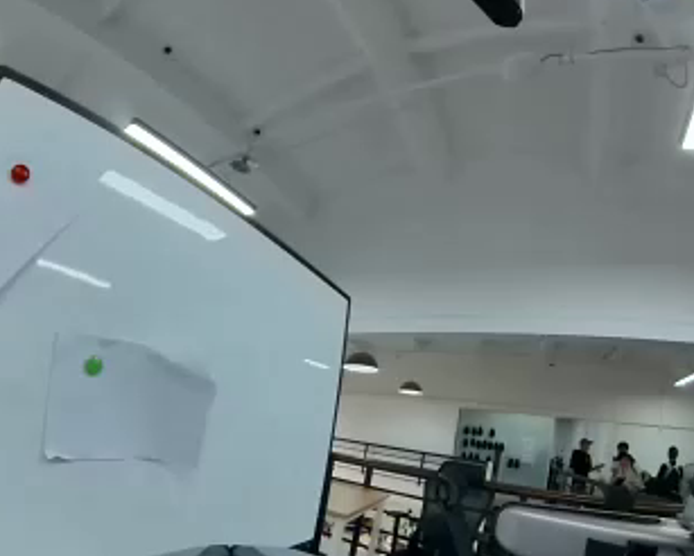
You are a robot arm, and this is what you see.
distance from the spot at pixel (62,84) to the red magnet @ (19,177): 2.84 m
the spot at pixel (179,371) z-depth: 0.56 m
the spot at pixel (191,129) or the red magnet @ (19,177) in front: The red magnet @ (19,177)
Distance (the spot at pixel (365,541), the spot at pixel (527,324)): 2.47 m
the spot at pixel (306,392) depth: 0.94 m
